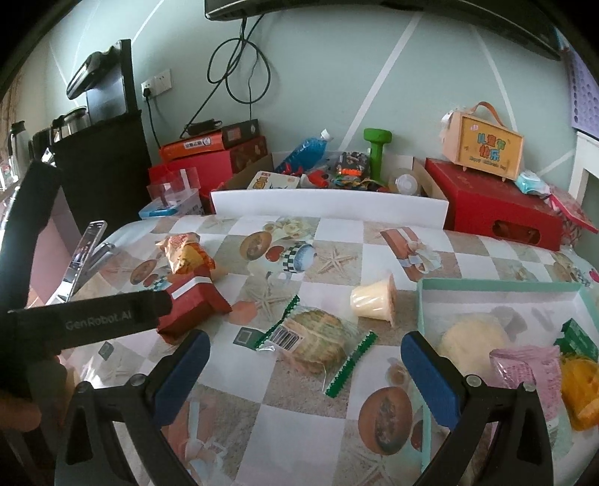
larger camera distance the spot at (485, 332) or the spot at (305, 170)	The spot at (305, 170)
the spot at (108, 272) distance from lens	25.0 cm
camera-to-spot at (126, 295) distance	8.1 cm
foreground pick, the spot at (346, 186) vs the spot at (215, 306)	The spot at (215, 306)
